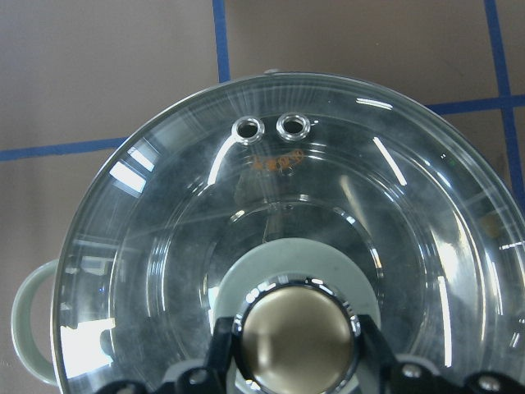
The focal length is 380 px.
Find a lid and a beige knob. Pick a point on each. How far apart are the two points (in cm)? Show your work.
Lid: at (449, 258), depth ≈ 19.3 cm
Beige knob: at (298, 336), depth ≈ 13.5 cm
Gap across the image ≈ 8.4 cm
Depth gap = 19.3 - 13.5 = 5.8 cm
Distance = √(gap across the image² + depth gap²) = √(8.4² + 5.8²) = 10.2 cm
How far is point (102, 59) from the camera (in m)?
0.345
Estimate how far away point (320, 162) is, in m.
0.205
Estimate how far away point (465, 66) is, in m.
0.327
